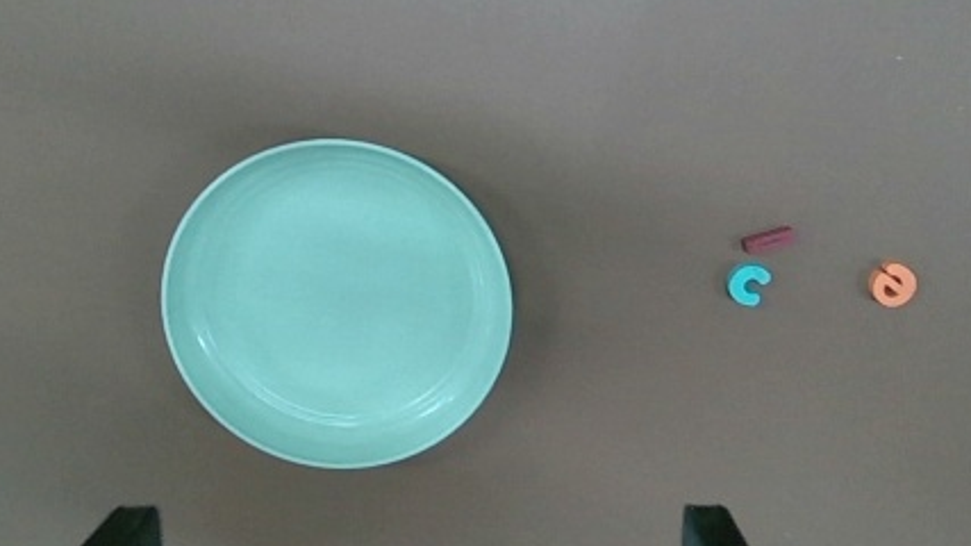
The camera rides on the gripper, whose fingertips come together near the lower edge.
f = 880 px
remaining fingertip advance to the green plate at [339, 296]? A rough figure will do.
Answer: Still 0.35 m.
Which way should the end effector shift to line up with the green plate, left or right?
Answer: I'm going with left.
